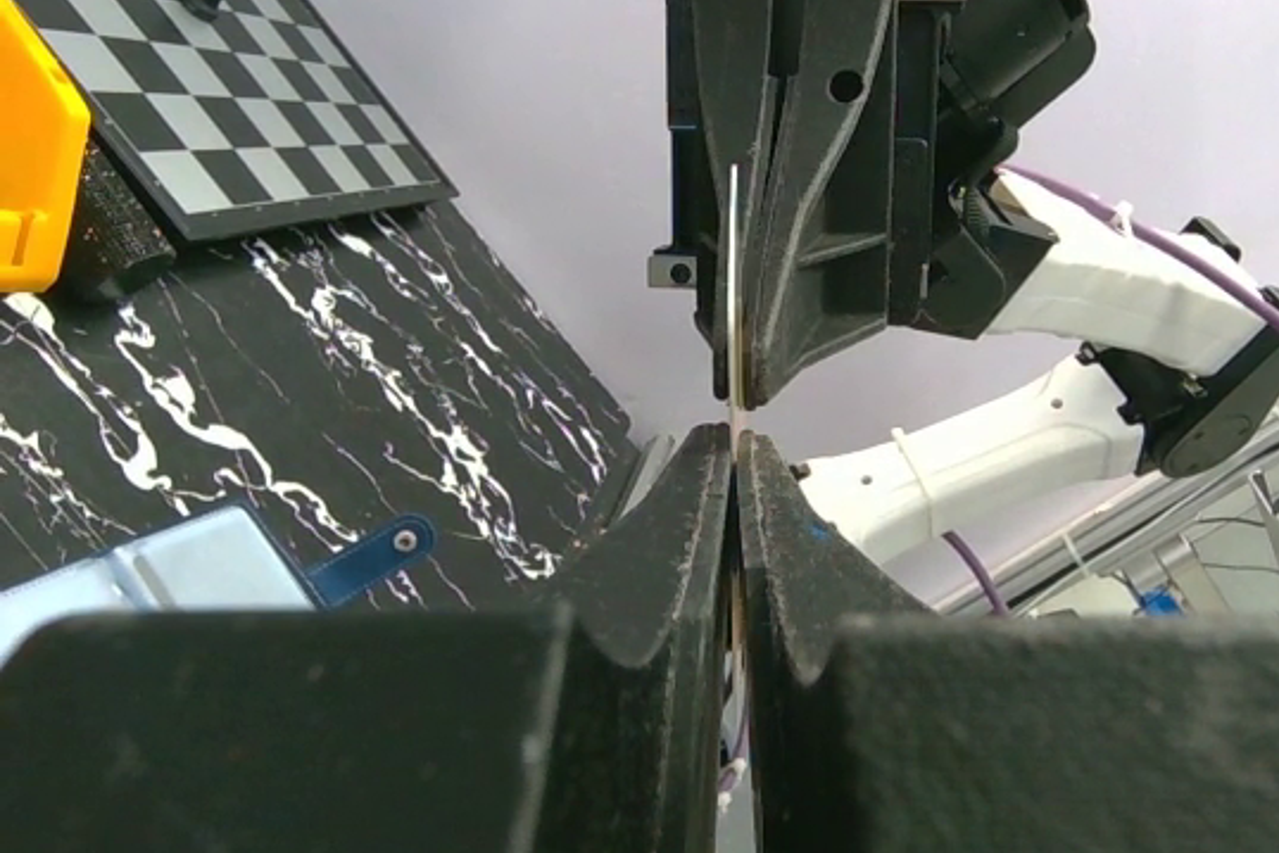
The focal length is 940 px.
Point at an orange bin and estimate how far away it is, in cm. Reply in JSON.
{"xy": [43, 115], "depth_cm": 32.6}
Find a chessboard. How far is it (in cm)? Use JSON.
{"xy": [246, 127], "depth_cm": 52.8}
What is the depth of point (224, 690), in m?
0.032
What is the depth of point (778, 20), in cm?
22.8
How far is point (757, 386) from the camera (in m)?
0.184
